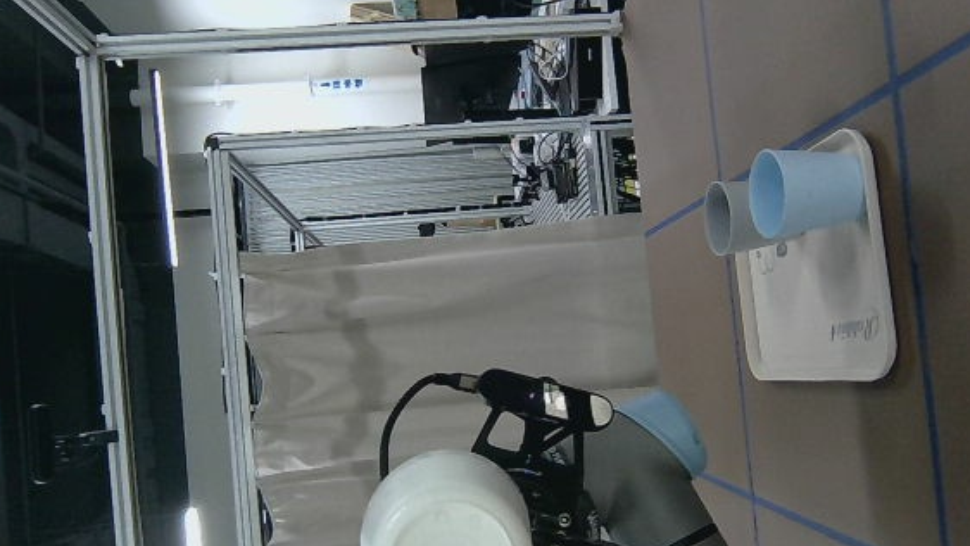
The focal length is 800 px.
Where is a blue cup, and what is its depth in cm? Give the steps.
Position in the image: (803, 190)
Edges: (749, 195), (863, 195)
Size in the image = 863 - 749 = 114 px
Actual size ~ 9.6 cm
Distance from the camera = focal length * actual size / size in the image = 800 * 9.6 / 114 = 67.4 cm
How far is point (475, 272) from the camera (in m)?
1.976
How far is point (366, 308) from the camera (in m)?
1.956
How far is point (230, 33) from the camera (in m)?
1.341
